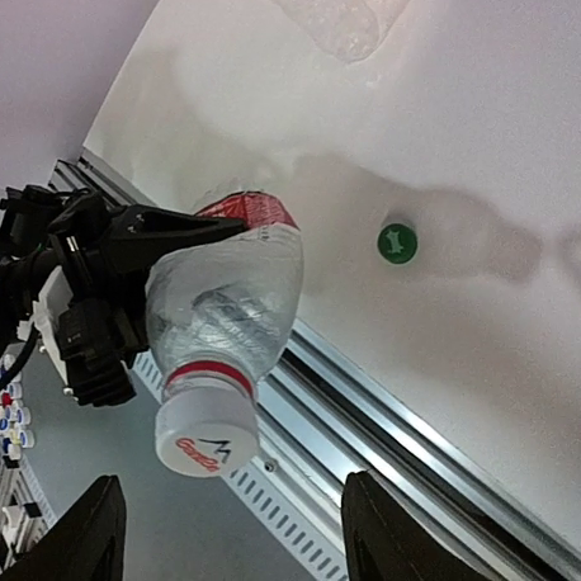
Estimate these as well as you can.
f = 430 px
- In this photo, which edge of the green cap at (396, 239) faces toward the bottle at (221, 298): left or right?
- left
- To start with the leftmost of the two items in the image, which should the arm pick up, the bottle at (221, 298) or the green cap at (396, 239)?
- the bottle
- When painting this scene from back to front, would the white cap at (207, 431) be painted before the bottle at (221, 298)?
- no
